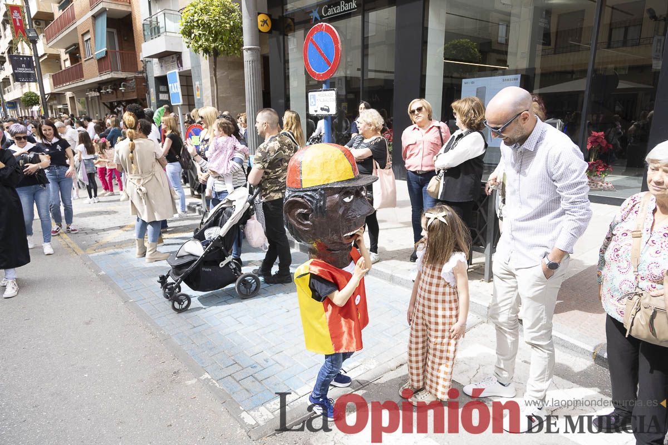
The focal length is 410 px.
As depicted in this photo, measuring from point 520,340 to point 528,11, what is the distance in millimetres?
7536

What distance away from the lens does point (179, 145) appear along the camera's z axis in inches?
310

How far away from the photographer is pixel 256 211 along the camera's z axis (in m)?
4.89

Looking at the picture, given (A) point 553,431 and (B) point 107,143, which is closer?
(A) point 553,431

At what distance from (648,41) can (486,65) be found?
2.82 meters

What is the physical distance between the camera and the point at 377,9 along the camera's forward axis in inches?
404

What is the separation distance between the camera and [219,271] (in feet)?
15.0

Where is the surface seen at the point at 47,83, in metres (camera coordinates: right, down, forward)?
(-24.78, -12.04, 35.16)

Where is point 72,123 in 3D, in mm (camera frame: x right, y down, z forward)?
(-11166, -4212, 17359)

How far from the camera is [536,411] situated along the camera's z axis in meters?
2.58

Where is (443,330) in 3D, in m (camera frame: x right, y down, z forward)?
(0.71, 0.70, 2.66)

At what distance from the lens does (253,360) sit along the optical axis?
341 cm

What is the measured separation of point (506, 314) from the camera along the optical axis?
271cm

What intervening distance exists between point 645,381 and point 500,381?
865mm

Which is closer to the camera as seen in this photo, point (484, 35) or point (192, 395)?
point (192, 395)

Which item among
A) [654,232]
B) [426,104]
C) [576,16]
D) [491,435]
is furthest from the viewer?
[576,16]

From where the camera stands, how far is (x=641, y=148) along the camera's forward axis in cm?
779

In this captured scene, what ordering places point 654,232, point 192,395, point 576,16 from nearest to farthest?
1. point 654,232
2. point 192,395
3. point 576,16

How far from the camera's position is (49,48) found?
107 ft

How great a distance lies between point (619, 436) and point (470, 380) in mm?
939

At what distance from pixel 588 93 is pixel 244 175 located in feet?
21.6

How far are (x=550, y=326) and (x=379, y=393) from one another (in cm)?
127
